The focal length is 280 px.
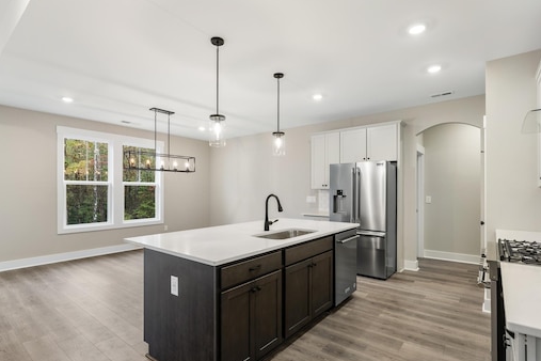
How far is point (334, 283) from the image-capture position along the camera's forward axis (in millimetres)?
3099

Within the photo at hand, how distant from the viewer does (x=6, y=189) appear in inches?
184

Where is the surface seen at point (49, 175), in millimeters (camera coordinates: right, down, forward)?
(-3980, -79, 5119)

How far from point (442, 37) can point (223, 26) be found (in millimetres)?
1946

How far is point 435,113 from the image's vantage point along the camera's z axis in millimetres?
4428

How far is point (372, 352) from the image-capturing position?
2.31 metres

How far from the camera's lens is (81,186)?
5563 millimetres

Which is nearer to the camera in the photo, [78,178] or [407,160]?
[407,160]

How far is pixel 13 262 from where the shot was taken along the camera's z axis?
185 inches

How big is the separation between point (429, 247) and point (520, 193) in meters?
3.01

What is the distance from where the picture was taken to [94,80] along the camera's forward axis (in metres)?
3.61

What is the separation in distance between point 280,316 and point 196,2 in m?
2.52

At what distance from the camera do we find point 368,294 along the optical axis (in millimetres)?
3646

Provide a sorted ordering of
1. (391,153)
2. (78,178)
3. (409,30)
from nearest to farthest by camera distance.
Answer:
(409,30) → (391,153) → (78,178)

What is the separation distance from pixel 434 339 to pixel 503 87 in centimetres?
261

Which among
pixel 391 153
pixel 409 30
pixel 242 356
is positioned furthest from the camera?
pixel 391 153

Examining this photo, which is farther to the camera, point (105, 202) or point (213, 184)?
point (213, 184)

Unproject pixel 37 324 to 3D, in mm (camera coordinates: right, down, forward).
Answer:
(-2325, 1440, 2807)

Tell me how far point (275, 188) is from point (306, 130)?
1478 millimetres

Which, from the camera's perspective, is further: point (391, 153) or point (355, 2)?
point (391, 153)

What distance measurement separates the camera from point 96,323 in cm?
285

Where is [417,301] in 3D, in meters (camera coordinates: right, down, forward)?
(1.77, 1.46, 3.37)

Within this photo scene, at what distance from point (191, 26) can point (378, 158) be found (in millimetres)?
3398
